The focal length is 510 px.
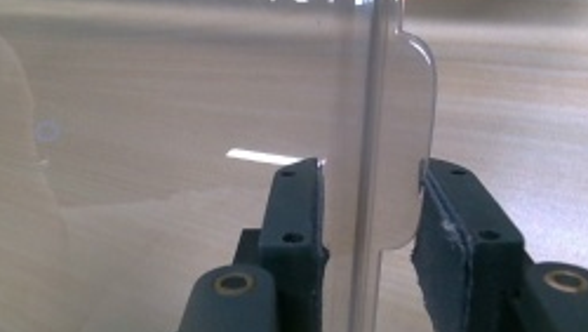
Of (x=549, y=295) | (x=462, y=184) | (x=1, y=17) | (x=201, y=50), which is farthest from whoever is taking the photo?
(x=1, y=17)

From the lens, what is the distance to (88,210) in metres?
0.224

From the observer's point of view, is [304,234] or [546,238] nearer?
[304,234]

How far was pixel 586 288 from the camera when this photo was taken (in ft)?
0.219

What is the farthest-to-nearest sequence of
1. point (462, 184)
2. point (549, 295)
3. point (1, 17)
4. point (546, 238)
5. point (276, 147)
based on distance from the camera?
point (1, 17), point (276, 147), point (546, 238), point (462, 184), point (549, 295)

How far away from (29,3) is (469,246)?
11.59 inches

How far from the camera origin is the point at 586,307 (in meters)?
0.062

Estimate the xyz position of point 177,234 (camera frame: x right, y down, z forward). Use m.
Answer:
(-0.045, 0.027, 0.202)

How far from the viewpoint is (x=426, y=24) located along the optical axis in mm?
192

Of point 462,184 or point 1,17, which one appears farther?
point 1,17

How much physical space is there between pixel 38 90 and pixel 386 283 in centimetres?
20.1

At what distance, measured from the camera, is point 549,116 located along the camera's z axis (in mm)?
162

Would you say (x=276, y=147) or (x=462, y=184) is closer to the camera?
(x=462, y=184)

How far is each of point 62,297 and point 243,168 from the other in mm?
93

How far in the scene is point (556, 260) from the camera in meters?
0.147

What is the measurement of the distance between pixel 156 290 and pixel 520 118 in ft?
0.478

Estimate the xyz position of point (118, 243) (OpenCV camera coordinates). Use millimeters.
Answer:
(-71, 32, 212)

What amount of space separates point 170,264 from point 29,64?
147 mm

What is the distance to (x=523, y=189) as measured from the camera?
158mm

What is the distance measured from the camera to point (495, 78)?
174 millimetres

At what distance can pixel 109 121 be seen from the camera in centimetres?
23.6

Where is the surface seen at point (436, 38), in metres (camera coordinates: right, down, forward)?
(0.053, -0.047, 0.188)
